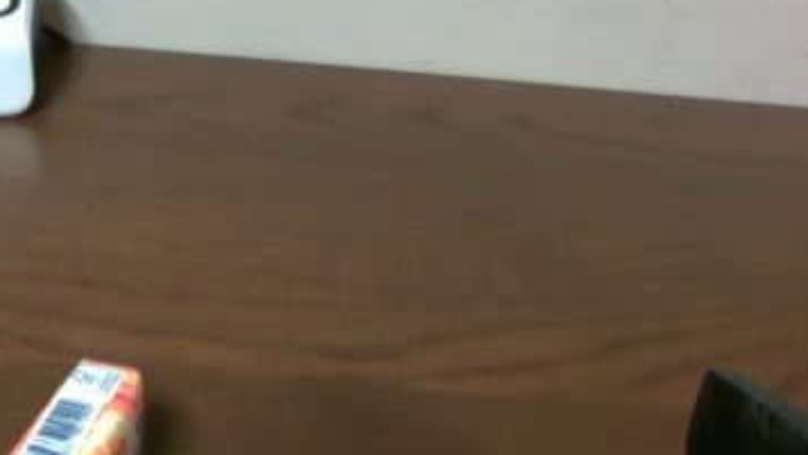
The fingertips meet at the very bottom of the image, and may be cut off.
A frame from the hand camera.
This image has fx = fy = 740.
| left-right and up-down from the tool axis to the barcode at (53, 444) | 75 mm left / 89 mm down |
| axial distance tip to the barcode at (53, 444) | 89 mm |
